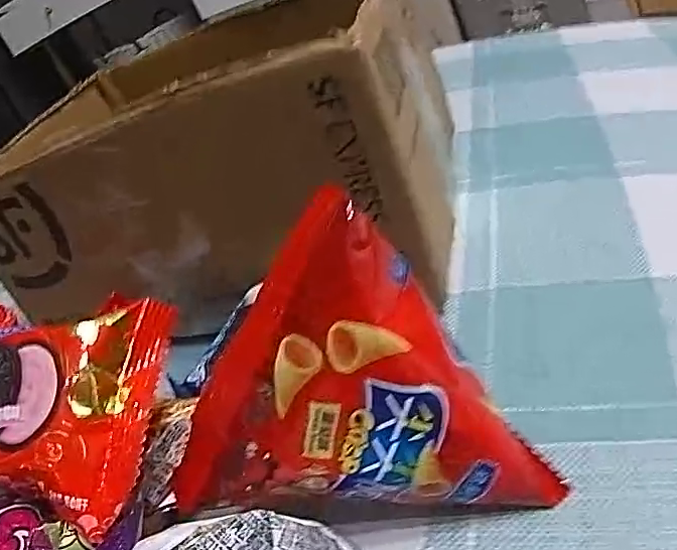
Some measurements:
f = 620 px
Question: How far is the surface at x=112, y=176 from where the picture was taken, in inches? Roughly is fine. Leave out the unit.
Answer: 10

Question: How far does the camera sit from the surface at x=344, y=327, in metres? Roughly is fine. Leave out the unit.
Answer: 0.16

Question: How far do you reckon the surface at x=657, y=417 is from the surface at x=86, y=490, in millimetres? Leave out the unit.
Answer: 181

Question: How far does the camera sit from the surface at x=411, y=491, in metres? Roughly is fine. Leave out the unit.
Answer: 0.16

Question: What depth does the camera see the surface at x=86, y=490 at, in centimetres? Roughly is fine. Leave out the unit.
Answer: 15

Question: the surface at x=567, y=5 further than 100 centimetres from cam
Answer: Yes.

